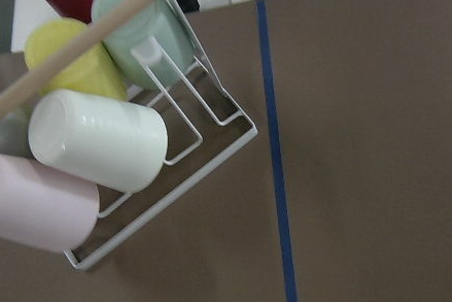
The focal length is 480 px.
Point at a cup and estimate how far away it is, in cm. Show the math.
Position in the image: (19, 200)
Edge pixels: (14, 240), (37, 162)
Apparent span = √((37 - 14)² + (240 - 162)²) = 81 px
Real span ≈ 5.3 cm
Distance = focal length × real span / apparent span = 480 × 5.3 / 81 = 31.4 cm
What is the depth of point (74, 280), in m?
0.419
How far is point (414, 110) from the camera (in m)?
0.418
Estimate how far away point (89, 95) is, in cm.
31.5
